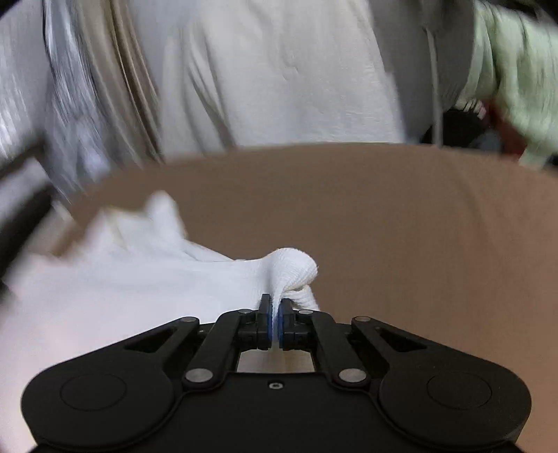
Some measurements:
Report the point-to-point distance between point column 273, row 105 and point column 270, row 132.
A: 7.9 centimetres
B: 3.6 centimetres
A: 7.9 centimetres
Camera-to-point column 69, row 140 range?
A: 87.9 centimetres
B: 43.3 centimetres
A: 87.9 centimetres
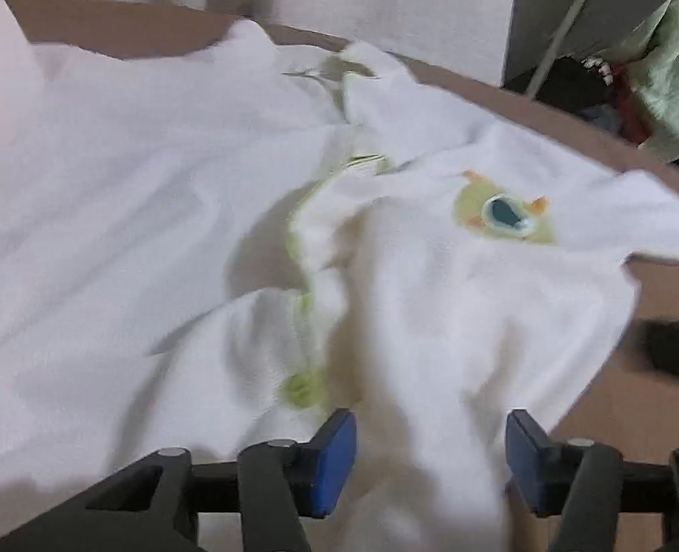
Report the point-to-point distance between point column 554, row 460 and point column 583, row 544.
A: 2.3 centimetres
B: 4.8 centimetres
C: 3.3 centimetres
D: 1.6 centimetres
C: 3.3 centimetres
Camera-to-point column 269, row 544 range?
A: 2.3 centimetres
B: 3.3 centimetres
C: 4.8 centimetres
D: 6.8 centimetres
D: 6.8 centimetres
